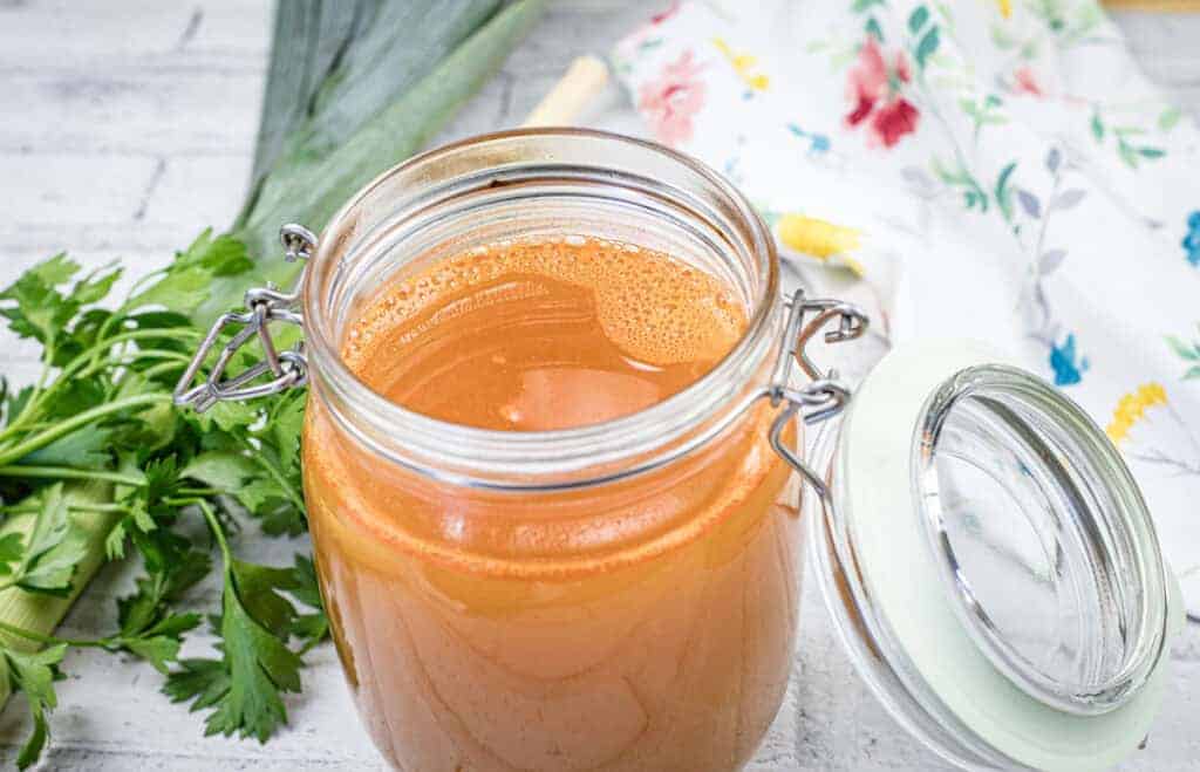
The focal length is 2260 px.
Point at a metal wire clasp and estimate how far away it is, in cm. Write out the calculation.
Position in the image: (820, 380)
Opposite edges: (795, 466), (823, 301)
Size in pixels = √((823 − 795)² + (466 − 301)²) = 167 px
Real size ≈ 3.6 cm
Depth = focal length × real size / size in pixels = 2260 × 3.6 / 167 = 48.7 cm
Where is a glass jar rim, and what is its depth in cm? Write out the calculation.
Position in the image: (550, 445)
Opposite edges: (315, 380), (777, 265)
Size in pixels = √((777 − 315)² + (380 − 265)²) = 476 px
Real size ≈ 9.6 cm
Depth = focal length × real size / size in pixels = 2260 × 9.6 / 476 = 45.6 cm
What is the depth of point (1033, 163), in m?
0.673
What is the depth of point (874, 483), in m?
0.483
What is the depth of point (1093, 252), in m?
0.653
